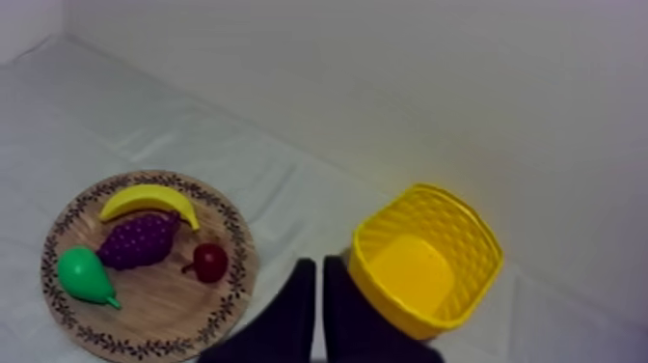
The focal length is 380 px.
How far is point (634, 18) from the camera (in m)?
0.363
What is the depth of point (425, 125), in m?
0.576
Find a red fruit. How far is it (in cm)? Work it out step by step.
Location: (210, 256)
Edge pixels: (192, 255), (226, 271)
Apparent size = √((226 - 192)² + (271 - 255)²) = 38 px
Actual size ≈ 4.7 cm
Distance = focal length · actual size / apparent size = 380 · 4.7 / 38 = 47.0 cm
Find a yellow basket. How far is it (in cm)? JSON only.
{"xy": [426, 260], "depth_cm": 58.9}
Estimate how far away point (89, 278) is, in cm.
36.7
